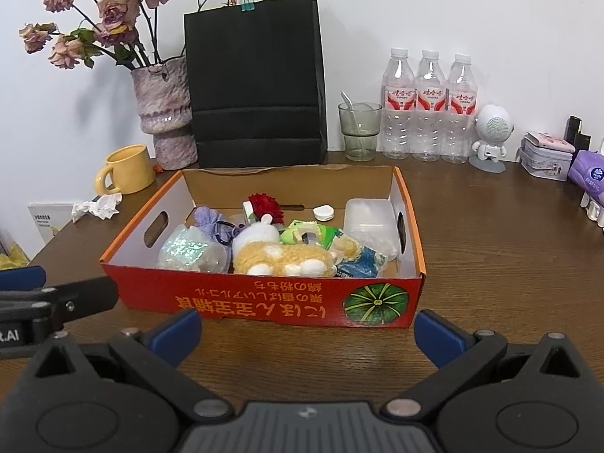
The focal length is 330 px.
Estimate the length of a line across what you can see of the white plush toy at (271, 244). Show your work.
Physical span ≈ 9.9 cm
Opposite edges: (232, 243), (321, 246)
Span in the image = √((321 − 232)² + (246 − 243)²) = 89 px
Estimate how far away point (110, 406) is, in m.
0.048
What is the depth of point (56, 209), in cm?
97.2
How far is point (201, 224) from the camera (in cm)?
40.9
